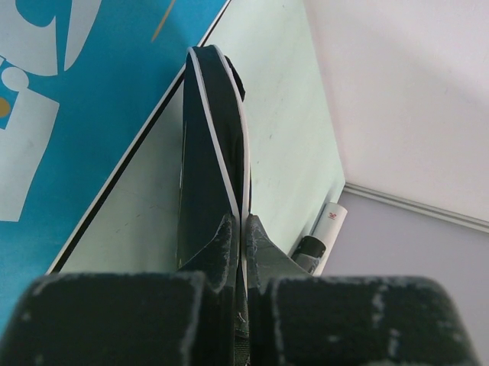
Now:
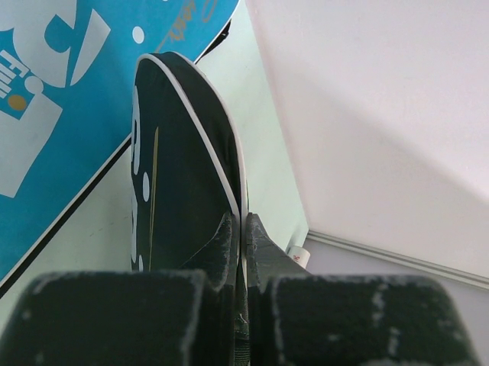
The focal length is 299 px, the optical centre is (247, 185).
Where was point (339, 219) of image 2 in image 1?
[380, 173]
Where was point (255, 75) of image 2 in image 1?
[294, 14]
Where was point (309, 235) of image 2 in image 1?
[346, 188]
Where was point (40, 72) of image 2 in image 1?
[19, 59]
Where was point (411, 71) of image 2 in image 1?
out of view
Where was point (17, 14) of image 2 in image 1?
out of view
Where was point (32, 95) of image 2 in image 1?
[15, 93]
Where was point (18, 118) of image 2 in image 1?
[4, 127]
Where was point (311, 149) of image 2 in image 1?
[356, 100]
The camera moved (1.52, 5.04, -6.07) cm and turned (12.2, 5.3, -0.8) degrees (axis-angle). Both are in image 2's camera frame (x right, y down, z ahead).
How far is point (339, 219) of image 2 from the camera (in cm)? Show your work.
In image 1: (380, 173)
Lens distortion: small
With the camera's turn undone = (380, 173) rotated by (-12.2, -5.3, 0.8) degrees = (349, 238)
Parallax in y = 238 - 219 = 19 px
Pixels from centre = 238 - 185 = 53 px
Depth = (focal length * move down - pixels from centre * move ahead) / parallax = (299 * 5.04 - 53 * (-6.07)) / 19 = (1506.96 - (-321.71)) / 19 = 1828.67 / 19 = 96.2 cm
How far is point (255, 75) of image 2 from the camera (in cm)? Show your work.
In image 1: (294, 14)
Lens distortion: small
With the camera's turn undone = (294, 14) rotated by (-12.2, -5.3, 0.8) degrees = (265, 92)
Parallax in y = 92 - 75 = 17 px
Pixels from centre = 92 - 185 = -93 px
Depth = (focal length * move down - pixels from centre * move ahead) / parallax = (299 * 5.04 - (-93) * (-6.07)) / 17 = (1506.96 - 564.51) / 17 = 942.45 / 17 = 55.4 cm
